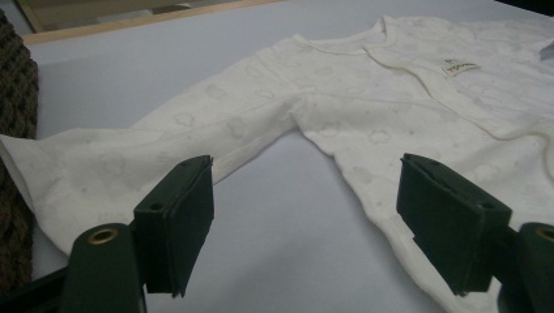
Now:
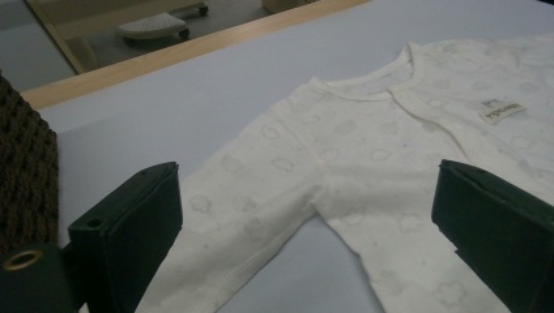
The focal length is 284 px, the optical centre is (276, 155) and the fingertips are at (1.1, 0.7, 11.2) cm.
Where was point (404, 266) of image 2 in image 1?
[373, 166]
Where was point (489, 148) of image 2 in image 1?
[449, 88]
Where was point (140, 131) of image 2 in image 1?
[124, 65]
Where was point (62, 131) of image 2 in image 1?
[43, 63]
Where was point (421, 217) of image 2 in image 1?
[389, 134]
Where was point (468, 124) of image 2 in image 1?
[432, 71]
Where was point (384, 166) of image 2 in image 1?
[358, 98]
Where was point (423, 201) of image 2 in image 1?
[391, 120]
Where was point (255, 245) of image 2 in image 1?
[236, 142]
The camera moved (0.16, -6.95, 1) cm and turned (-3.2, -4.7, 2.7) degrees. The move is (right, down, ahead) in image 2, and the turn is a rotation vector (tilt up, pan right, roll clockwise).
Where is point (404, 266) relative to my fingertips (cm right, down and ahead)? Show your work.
In image 1: (373, 166)
Lens distortion: small
With the camera's turn undone = (373, 166) rotated by (3.2, 4.7, -2.7) degrees = (400, 145)
Disparity in y = 145 - 266 = -121 px
Pixels from centre = 145 - 155 = -10 px
Depth = (focal length * move down - pixels from centre * move ahead) / disparity = (284 * (-6.95) - (-10) * 1) / (-121) = (-1973.8 - (-10)) / (-121) = -1963.8 / (-121) = 16.2 cm
Right of the camera = (x - centre x) * depth / focal length = (404 - 276) * 16.2 / 284 = 7.3 cm
Down from the camera = (y - centre y) * depth / focal length = (266 - 155) * 16.2 / 284 = 6.3 cm
From the fingertips = (right, down, depth) - fingertips = (7.3, 6.3, 16.2) - (1.1, 0.7, 11.2) = (6.2, 5.6, 5.0) cm
Between the fingers? no
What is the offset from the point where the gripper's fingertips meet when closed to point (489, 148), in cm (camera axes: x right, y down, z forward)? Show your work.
In image 1: (449, 88)
Lens distortion: small
With the camera's turn undone = (449, 88) rotated by (3.2, 4.7, -2.7) degrees = (482, 57)
Disparity in y = 57 - 148 = -91 px
Pixels from centre = 57 - 155 = -98 px
Depth = (focal length * move down - pixels from centre * move ahead) / disparity = (284 * (-6.95) - (-98) * 1) / (-91) = (-1973.8 - (-98)) / (-91) = -1875.8 / (-91) = 20.6 cm
Right of the camera ≈ 15.6 cm
Down from the camera ≈ -0.6 cm
From the fingertips = (right, down, depth) - fingertips = (15.6, -0.6, 20.6) - (1.1, 0.7, 11.2) = (14.5, -1.3, 9.4) cm
Between the fingers? no
